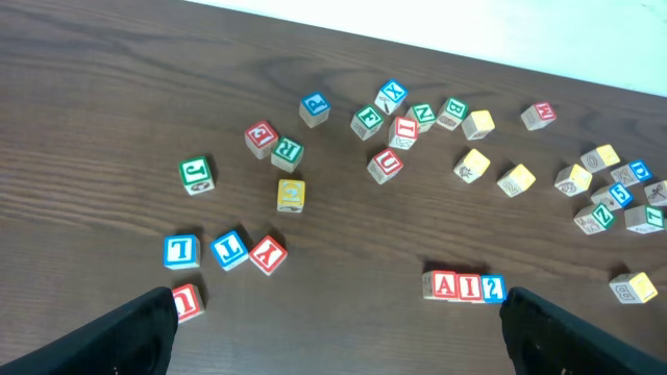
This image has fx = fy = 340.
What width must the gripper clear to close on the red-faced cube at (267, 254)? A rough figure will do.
31 mm

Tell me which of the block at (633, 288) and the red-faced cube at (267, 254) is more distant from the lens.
The block

